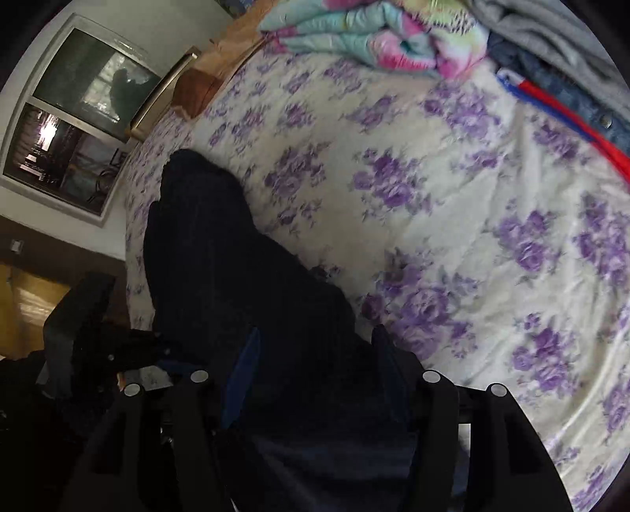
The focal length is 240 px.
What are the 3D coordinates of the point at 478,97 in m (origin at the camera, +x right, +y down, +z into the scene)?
(0.125, -0.131, 0.119)

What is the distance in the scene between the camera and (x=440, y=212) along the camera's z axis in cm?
13.1

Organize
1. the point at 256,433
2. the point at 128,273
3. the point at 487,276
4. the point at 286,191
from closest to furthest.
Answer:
the point at 487,276
the point at 256,433
the point at 286,191
the point at 128,273

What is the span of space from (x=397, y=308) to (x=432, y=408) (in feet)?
0.27

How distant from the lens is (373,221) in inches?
5.92

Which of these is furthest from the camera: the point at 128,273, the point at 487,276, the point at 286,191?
the point at 128,273

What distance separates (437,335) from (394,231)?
2.65 inches

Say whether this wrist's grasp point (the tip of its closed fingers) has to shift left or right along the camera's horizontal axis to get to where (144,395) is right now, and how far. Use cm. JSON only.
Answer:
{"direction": "left", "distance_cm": 5.7}

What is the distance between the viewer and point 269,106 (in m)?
0.24

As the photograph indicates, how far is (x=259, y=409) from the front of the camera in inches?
5.81

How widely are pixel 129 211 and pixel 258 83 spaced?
496 millimetres

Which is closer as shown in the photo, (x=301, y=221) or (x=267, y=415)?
(x=267, y=415)

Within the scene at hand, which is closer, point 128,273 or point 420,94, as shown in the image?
point 420,94

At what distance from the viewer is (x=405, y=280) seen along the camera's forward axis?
13.5 cm

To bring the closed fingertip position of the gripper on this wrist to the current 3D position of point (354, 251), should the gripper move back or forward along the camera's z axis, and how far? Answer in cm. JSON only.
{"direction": "forward", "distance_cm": 2.5}

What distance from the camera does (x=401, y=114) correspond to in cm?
14.7

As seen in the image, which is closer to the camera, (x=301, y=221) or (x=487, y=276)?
(x=487, y=276)

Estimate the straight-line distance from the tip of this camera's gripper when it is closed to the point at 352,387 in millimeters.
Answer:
41

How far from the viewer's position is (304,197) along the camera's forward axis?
0.18 metres

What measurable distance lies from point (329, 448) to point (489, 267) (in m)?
0.15

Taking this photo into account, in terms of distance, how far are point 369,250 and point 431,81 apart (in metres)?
0.15

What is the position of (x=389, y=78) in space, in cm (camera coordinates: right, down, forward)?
(6.4, -16.6, 15.7)

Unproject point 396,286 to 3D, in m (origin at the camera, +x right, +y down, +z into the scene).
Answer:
(0.047, 0.011, 0.137)

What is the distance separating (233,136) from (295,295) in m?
0.24

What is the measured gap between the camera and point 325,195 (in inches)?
6.75

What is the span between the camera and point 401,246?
14.0 centimetres

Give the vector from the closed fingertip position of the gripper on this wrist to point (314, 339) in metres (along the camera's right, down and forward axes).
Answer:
(-0.002, 0.008, 0.015)
